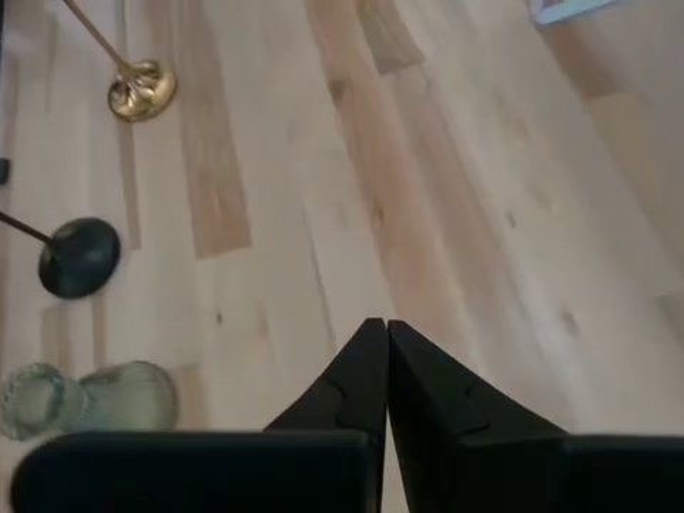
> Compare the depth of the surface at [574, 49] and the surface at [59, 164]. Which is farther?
The surface at [59, 164].
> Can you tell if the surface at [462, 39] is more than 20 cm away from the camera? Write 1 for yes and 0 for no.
1
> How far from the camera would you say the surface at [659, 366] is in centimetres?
26.7 cm.
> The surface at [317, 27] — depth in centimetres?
41.9 cm.
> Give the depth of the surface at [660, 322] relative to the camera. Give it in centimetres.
27.6 cm.
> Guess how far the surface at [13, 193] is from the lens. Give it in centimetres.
41.1 cm.
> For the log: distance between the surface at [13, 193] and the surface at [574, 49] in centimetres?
48.8 cm.
